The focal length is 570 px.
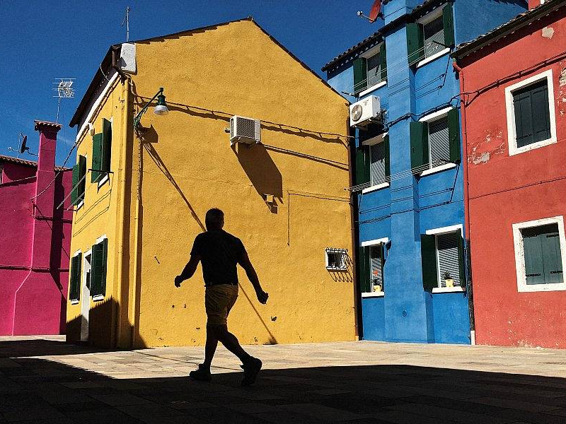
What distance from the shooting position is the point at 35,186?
2394cm

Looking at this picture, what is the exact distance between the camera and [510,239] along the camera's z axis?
11578 millimetres

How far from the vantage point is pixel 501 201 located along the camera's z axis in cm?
1187

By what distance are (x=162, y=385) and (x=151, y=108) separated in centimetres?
845

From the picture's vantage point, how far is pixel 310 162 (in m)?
15.0

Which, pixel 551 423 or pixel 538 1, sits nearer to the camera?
pixel 551 423

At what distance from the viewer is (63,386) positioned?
5.34m

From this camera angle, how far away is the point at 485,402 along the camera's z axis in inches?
171

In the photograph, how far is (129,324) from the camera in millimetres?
11547

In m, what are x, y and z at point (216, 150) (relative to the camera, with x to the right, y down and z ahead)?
(-1.58, -1.45, 13.41)

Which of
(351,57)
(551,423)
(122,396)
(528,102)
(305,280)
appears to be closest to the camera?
(551,423)

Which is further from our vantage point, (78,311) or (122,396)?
(78,311)

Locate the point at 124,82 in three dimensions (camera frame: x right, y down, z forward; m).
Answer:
(-3.50, -2.87, 12.52)

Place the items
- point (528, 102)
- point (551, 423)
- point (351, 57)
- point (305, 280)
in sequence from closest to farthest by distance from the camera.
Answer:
point (551, 423) → point (528, 102) → point (305, 280) → point (351, 57)

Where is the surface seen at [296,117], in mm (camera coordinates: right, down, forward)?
(365, -2502, 15020)

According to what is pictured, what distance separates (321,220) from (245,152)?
9.09 ft

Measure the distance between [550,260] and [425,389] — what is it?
6.88m

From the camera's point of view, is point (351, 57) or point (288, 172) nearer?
point (288, 172)

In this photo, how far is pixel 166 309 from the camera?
39.5 feet

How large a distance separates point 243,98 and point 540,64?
22.2 feet

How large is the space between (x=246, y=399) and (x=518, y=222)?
8.65m

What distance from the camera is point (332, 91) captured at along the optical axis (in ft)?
52.3

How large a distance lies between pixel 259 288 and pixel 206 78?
9079 mm
